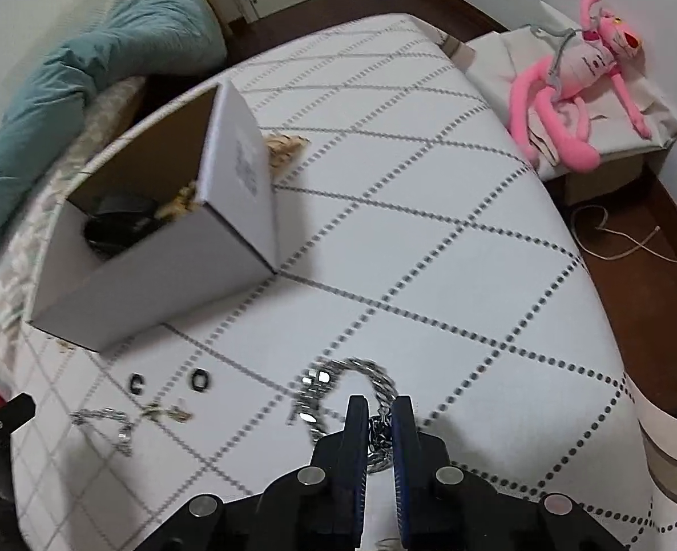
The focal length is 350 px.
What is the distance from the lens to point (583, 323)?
131 millimetres

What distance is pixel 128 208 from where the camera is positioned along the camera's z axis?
228 mm

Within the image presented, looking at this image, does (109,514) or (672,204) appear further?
(672,204)

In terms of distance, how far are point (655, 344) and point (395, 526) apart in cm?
62.8

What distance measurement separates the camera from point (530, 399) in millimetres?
126

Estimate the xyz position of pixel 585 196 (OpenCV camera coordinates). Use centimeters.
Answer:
(44.1, -15.9, 51.4)

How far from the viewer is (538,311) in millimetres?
141

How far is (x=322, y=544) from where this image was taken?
0.057 m

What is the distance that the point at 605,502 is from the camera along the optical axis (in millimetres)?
92

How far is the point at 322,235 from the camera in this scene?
200mm

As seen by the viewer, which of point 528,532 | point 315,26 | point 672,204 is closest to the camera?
point 528,532

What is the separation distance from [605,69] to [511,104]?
0.224 metres

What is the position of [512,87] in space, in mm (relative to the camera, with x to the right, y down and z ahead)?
(303, -357, 524)

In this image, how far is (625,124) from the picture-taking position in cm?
43.3

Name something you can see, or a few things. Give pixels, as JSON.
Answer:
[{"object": "chunky silver chain", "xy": [336, 386]}]

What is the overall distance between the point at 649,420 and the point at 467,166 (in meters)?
0.193

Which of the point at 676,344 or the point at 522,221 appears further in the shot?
the point at 676,344

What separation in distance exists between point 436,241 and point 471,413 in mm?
87
